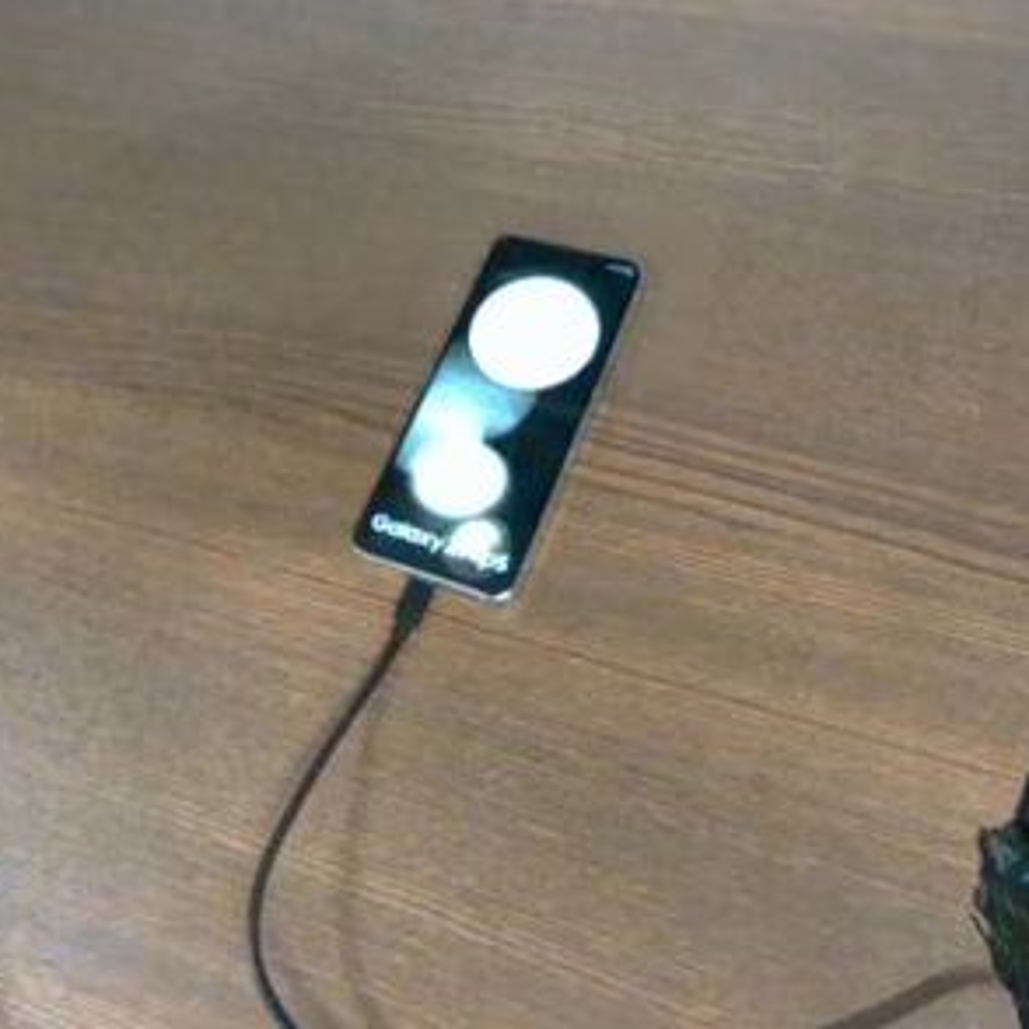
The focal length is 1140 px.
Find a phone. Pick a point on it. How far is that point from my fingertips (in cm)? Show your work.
Where the fingertips would meet: at (466, 812), depth ≈ 9.5 cm
Phone: at (453, 519), depth ≈ 45.9 cm
Ahead = object depth - fingertip depth = 45.9 - 9.5 = 36.4 cm
Right of the fingertips ≈ -0.6 cm
Down from the fingertips ≈ 1.5 cm
Straight-line distance = sqrt(ahead^2 + right^2 + down^2) = sqrt(36.4^2 + (-0.6)^2 + 1.5^2) = 36.4 cm
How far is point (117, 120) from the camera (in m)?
0.620
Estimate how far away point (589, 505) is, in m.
0.456
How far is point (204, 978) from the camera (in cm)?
38.9
